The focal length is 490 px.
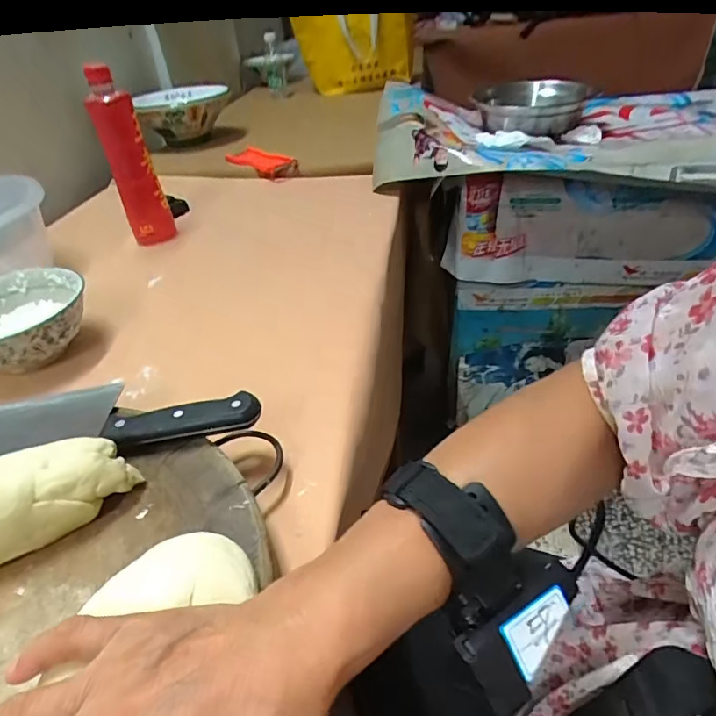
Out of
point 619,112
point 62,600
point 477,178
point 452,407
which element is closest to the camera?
point 62,600

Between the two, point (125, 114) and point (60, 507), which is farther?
point (125, 114)

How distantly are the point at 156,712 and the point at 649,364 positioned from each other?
243 mm

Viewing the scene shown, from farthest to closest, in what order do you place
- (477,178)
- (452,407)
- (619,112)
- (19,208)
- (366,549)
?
(452,407)
(619,112)
(477,178)
(19,208)
(366,549)

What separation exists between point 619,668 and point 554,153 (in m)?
0.670

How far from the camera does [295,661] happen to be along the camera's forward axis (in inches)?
7.40

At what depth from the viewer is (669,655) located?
240mm

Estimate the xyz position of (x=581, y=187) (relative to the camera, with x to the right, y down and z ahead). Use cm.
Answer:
(34.8, -26.6, 77.0)

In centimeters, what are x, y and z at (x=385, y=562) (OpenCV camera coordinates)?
(1.2, 8.7, 21.1)

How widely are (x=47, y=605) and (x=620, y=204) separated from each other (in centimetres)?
87.1

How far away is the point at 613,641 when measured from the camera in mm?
293

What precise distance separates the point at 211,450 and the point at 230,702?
0.186 meters

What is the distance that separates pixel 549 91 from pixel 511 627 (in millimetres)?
898

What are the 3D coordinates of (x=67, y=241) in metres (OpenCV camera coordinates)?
(-0.433, -0.173, 0.734)

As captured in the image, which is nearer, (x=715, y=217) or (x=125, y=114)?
(x=125, y=114)

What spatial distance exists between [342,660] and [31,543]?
204 mm

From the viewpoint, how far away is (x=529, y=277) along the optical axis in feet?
2.882

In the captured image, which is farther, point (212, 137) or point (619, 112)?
point (212, 137)

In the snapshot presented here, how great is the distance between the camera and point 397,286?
0.858m

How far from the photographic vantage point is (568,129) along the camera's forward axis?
2.735ft

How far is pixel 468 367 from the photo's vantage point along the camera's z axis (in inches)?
40.27

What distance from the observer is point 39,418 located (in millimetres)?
380

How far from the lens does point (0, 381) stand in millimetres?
506
